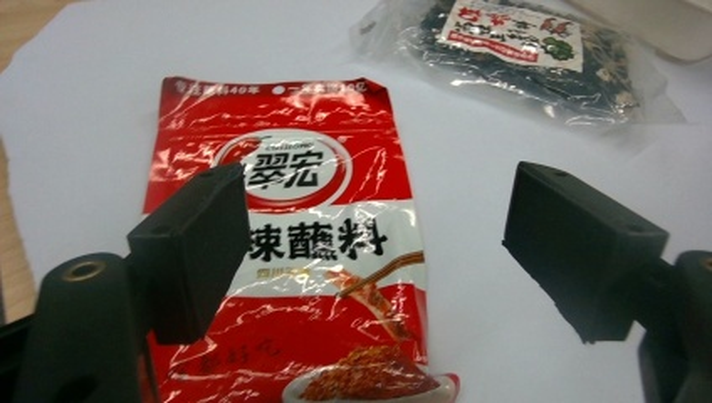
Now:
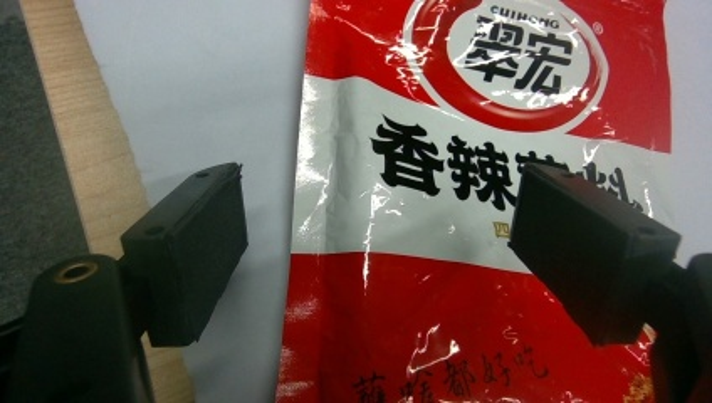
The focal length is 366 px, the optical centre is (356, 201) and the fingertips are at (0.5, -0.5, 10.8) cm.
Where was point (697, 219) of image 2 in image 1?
[449, 234]
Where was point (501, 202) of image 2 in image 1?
[268, 257]
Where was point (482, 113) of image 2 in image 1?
[262, 208]
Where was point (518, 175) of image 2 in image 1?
[287, 238]
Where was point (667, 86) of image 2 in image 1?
[401, 159]
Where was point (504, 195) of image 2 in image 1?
[273, 253]
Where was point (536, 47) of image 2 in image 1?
[297, 161]
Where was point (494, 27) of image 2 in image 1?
[268, 157]
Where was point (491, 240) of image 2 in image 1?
[253, 281]
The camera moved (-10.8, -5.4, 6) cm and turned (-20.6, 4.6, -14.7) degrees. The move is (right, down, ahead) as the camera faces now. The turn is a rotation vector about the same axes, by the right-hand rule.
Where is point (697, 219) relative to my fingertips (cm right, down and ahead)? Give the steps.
In image 1: (449, 234)
Lens distortion: small
Without the rotation = (449, 234) rotated by (20.6, -4.6, 14.7) degrees = (426, 121)
Shift in x = 426 - 697 = -271 px
Pixels from centre = 426 - 356 = 70 px
Depth = (focal length · move right - pixels from centre · move ahead) / shift = (366 · (-10.8) - 70 · 6) / (-271) = (-3952.8 - 420) / (-271) = -4372.8 / (-271) = 16.1 cm
Right of the camera ≈ 15.2 cm
Down from the camera ≈ 0.8 cm
Offset = (right, down, depth) - fingertips = (15.2, 0.8, 16.1) - (0.5, -0.5, 10.8) = (14.7, 1.3, 5.3) cm
Would the fingertips close on that exact spot? no
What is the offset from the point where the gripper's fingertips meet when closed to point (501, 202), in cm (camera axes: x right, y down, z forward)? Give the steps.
In image 1: (268, 257)
Lens distortion: small
Without the rotation = (268, 257) rotated by (20.6, -4.6, 14.7) degrees = (239, 95)
Shift in x = 239 - 501 = -262 px
Pixels from centre = 239 - 356 = -117 px
Depth = (focal length · move right - pixels from centre · move ahead) / shift = (366 · (-10.8) - (-117) · 6) / (-262) = (-3952.8 - (-702)) / (-262) = -3250.8 / (-262) = 12.4 cm
Right of the camera = (x - centre x) · depth / focal length = (501 - 356) · 12.4 / 366 = 4.9 cm
Down from the camera = (y - centre y) · depth / focal length = (202 - 201) · 12.4 / 366 = 0.0 cm
Offset = (right, down, depth) - fingertips = (4.9, 0.0, 12.4) - (0.5, -0.5, 10.8) = (4.4, 0.5, 1.6) cm
Would the fingertips close on that exact spot? maybe
